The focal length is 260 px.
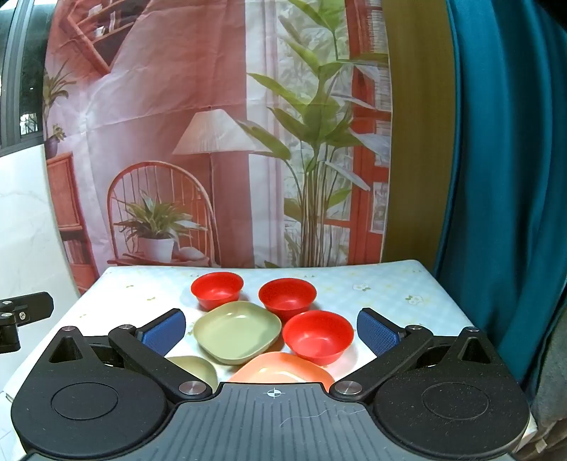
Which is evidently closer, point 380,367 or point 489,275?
point 380,367

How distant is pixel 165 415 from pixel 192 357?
15.52 inches

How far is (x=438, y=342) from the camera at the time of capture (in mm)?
75

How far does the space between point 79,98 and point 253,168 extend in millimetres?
707

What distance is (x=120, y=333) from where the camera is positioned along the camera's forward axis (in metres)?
0.078

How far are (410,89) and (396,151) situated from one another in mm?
205

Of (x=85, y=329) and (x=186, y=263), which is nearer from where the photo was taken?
(x=85, y=329)

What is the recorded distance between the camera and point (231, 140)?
0.681 m

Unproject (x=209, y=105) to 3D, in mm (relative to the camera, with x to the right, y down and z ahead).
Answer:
(-174, -393, 643)

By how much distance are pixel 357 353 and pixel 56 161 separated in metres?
1.154

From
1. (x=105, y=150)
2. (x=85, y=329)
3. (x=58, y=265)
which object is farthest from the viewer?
(x=58, y=265)

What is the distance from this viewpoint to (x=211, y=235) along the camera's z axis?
81.1 centimetres

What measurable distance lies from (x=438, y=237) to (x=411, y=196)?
20.4 cm

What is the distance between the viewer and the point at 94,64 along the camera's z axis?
58.4 cm

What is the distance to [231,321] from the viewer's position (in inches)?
20.48

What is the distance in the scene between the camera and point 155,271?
0.747 metres

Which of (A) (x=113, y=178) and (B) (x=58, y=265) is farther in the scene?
(B) (x=58, y=265)

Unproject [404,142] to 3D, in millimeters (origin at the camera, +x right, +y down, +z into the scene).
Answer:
(376, -301, 646)

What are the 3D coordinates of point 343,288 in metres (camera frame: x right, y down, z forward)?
(0.174, 0.099, 0.632)

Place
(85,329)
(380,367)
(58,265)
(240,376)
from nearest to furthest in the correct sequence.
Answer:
(380,367), (240,376), (85,329), (58,265)

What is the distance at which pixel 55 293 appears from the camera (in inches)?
38.08

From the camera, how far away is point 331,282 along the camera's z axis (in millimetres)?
659

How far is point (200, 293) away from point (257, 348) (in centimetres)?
20.5
